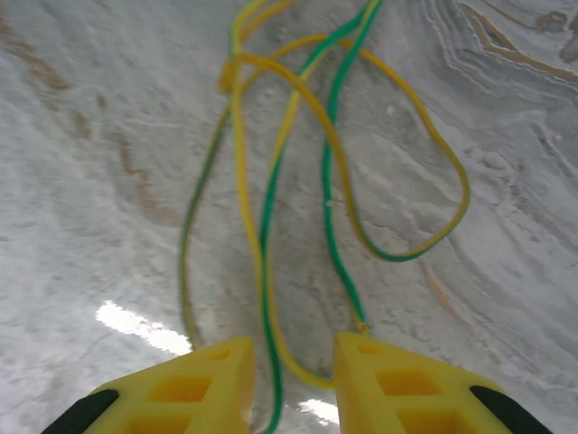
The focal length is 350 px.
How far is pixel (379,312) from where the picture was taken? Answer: 10.9 cm
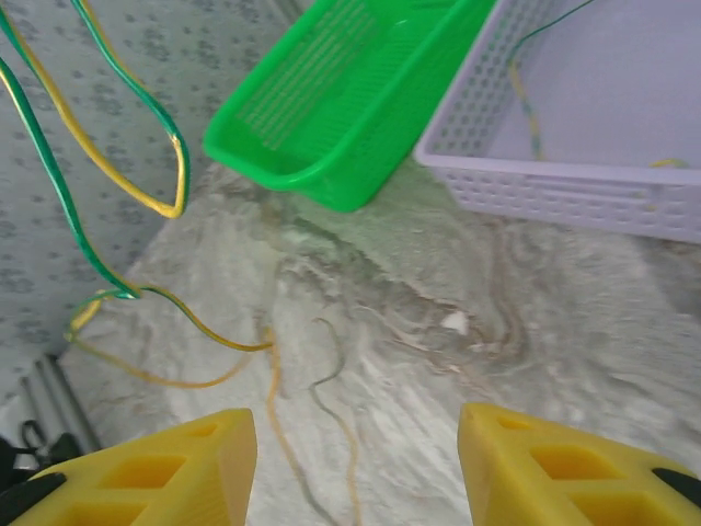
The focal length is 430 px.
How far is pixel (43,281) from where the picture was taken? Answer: 64.0 cm
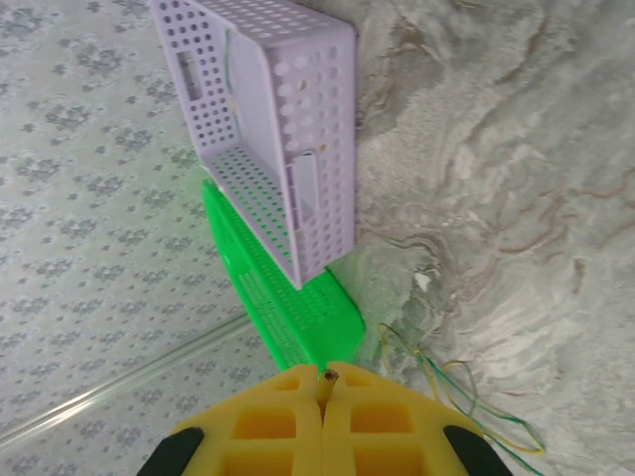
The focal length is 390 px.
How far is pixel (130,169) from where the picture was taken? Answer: 59.5 cm
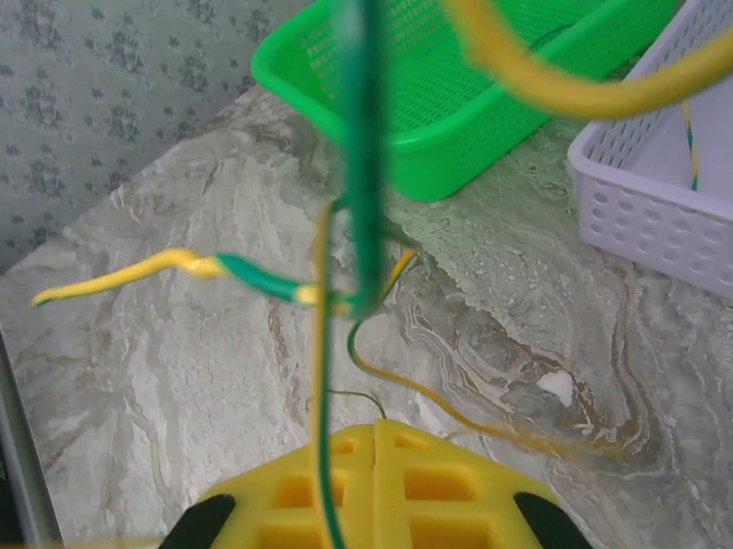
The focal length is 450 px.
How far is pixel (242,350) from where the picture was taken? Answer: 34.5 cm
